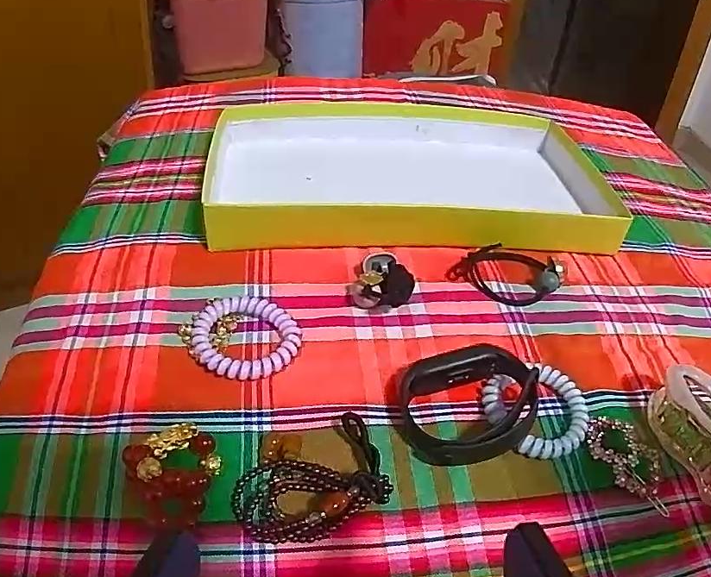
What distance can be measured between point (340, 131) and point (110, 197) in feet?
0.617

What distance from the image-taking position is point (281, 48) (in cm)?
111.0

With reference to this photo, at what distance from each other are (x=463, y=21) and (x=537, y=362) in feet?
3.999

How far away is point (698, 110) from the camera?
1778 mm

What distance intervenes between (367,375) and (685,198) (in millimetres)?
391

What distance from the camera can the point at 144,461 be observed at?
0.591 ft

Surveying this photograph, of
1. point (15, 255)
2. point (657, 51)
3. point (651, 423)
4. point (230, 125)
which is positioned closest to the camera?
point (651, 423)

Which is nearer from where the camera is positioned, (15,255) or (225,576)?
(225,576)

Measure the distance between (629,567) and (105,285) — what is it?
313mm

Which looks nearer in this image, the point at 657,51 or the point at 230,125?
the point at 230,125

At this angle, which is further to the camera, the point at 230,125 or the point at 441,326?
the point at 230,125

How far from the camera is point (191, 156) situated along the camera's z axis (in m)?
0.407

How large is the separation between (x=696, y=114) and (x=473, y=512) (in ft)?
7.423

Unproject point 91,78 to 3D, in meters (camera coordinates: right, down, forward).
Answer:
(-0.409, -0.351, 0.723)

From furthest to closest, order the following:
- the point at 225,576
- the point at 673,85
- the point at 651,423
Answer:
the point at 673,85 → the point at 651,423 → the point at 225,576

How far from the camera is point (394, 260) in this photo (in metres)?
0.301

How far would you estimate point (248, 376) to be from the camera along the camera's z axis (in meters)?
0.244

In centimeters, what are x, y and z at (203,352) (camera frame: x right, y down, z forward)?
(-7.3, 2.9, 24.6)

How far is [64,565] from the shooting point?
17.0 centimetres

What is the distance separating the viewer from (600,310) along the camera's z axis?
0.305 meters

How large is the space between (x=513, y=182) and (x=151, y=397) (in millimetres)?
310

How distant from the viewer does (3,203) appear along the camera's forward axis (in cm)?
79.2

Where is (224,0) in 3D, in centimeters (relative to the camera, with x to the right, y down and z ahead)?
(-24.7, -57.5, 90.8)
